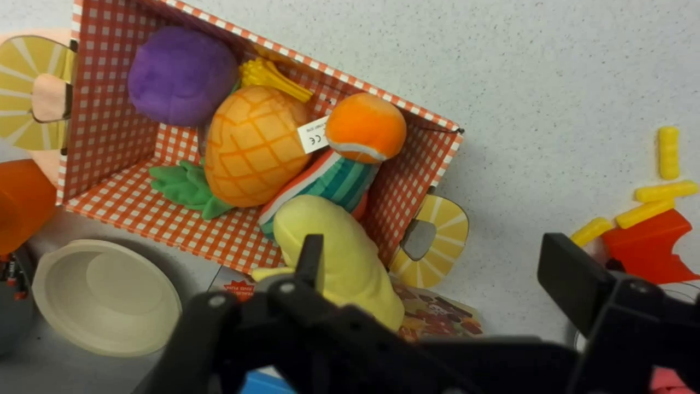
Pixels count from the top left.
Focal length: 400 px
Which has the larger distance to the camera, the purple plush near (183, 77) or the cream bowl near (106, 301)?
The cream bowl is more distant.
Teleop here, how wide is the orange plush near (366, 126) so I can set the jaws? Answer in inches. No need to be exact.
Close to 2 in.
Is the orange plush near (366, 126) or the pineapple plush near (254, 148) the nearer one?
The orange plush is nearer the lens.
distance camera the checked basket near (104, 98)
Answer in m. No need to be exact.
I'd say 0.31 m.
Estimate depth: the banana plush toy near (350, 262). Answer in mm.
I'd say 268 mm.
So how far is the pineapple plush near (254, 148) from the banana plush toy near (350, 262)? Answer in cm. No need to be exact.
Straight line: 10 cm.
